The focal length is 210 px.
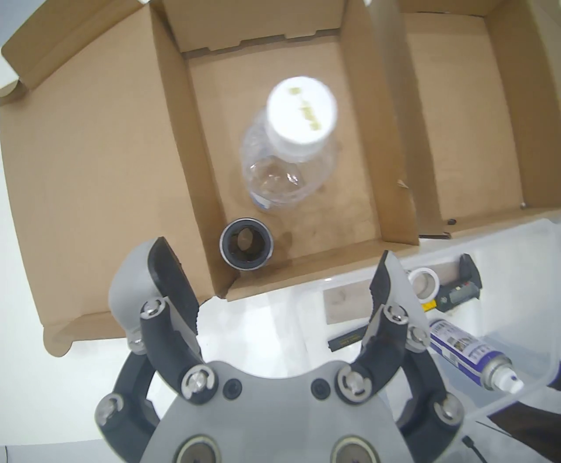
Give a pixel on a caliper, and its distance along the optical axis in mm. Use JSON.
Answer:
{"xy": [459, 284], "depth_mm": 275}

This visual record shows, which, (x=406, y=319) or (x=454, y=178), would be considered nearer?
(x=406, y=319)

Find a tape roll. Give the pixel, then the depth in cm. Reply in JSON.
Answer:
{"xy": [424, 280], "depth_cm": 28.4}

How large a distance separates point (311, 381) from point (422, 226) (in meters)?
0.254

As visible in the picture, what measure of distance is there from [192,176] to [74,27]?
0.209 metres

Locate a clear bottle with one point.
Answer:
(289,167)

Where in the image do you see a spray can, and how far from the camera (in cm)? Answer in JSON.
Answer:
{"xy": [465, 350], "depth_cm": 22.5}

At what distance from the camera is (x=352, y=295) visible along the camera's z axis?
0.282 meters

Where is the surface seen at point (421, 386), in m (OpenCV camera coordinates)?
(0.051, 0.052, 0.070)

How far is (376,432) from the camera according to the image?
1.96 inches

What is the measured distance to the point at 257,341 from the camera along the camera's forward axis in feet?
0.922

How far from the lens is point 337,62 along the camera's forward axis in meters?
0.262

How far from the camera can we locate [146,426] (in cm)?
6.2

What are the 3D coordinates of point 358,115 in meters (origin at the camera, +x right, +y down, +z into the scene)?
(0.107, -0.162, 0.265)

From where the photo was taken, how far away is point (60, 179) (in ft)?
0.779

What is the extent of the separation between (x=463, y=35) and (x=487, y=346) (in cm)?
42.7

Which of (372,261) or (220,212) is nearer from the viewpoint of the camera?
(372,261)

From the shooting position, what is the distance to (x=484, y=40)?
0.270 metres

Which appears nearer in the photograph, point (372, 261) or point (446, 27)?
point (372, 261)

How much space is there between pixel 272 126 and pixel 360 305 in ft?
0.871

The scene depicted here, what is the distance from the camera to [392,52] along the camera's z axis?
8.96 inches
